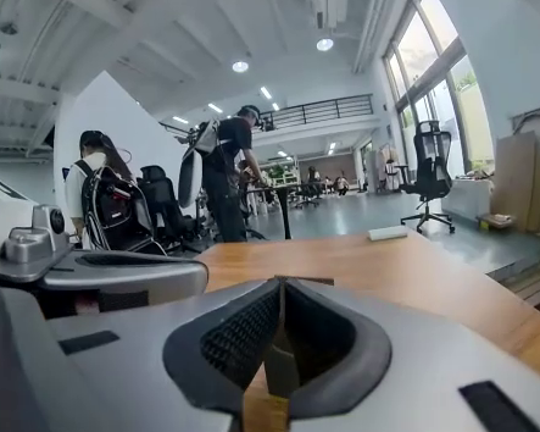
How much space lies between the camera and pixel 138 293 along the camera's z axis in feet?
0.35

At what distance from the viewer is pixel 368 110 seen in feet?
16.48

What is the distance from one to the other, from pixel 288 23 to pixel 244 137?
5109mm

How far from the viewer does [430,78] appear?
2228 mm

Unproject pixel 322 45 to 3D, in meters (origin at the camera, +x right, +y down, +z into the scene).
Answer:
(1.472, -4.939, 3.894)

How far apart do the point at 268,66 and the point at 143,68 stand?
4462 mm

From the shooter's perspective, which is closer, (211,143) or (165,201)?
(211,143)

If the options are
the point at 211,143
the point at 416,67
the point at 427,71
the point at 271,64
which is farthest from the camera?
the point at 271,64

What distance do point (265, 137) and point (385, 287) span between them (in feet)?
20.64

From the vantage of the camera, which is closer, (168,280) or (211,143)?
(168,280)

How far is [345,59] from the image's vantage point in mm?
4717

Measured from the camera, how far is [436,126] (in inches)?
53.58

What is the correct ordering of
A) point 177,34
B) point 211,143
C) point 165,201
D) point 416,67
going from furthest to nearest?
point 177,34
point 416,67
point 165,201
point 211,143

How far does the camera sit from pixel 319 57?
190.76 inches

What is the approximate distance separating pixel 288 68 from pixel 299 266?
23.041 feet

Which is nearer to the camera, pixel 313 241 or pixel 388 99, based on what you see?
pixel 313 241

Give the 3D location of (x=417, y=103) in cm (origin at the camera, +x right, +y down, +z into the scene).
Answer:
(351.6, -261.5, 308.4)

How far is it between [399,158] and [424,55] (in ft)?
8.72

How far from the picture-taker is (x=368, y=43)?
133.37 inches

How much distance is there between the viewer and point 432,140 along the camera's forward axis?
143.2 centimetres

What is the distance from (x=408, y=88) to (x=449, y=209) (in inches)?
129.08

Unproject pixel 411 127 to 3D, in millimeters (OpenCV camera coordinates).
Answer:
(3651, -2208, 3614)

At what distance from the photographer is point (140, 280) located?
0.11 metres
